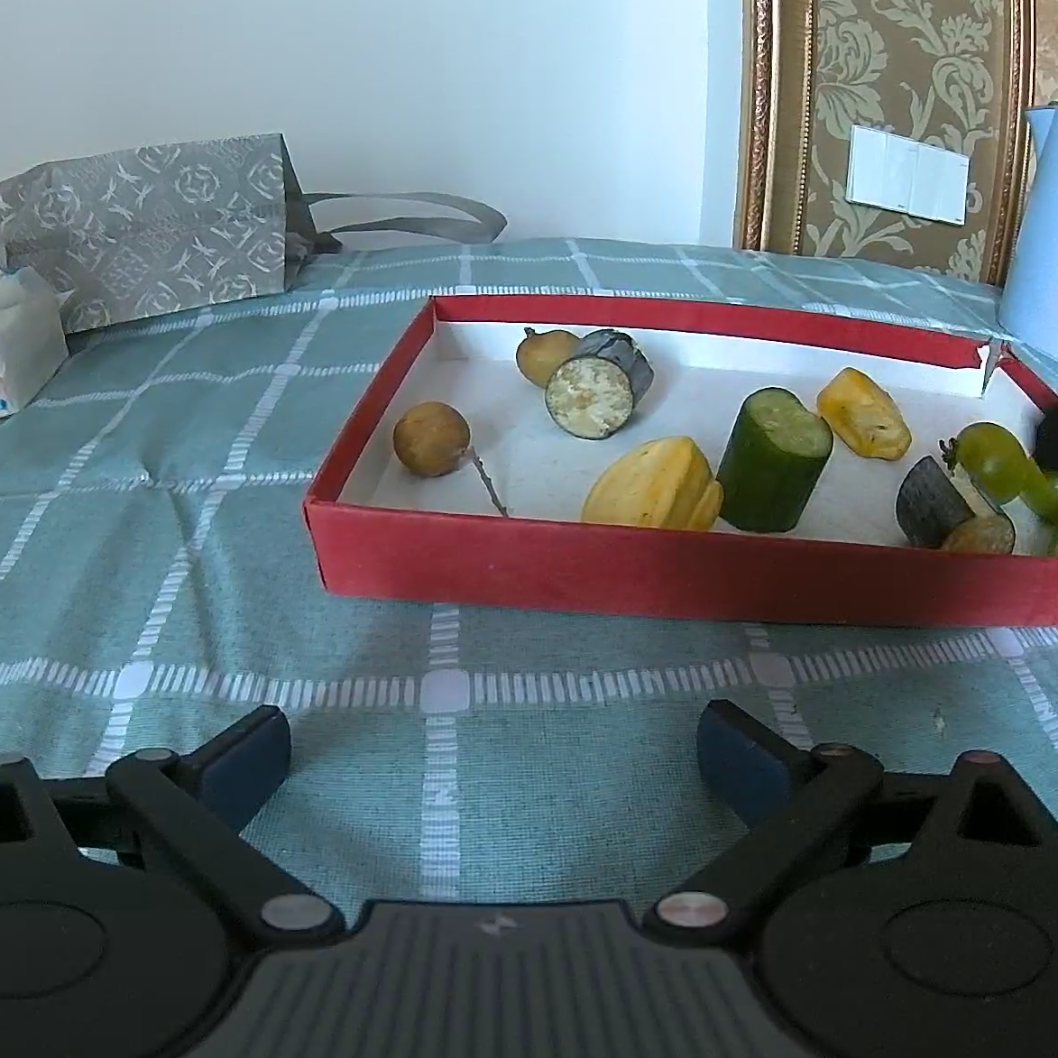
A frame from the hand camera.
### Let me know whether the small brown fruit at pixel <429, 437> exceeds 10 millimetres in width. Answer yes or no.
Yes.

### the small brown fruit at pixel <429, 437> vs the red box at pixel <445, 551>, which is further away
The small brown fruit is further.

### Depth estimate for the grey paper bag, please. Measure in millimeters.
It's 391 millimetres away.

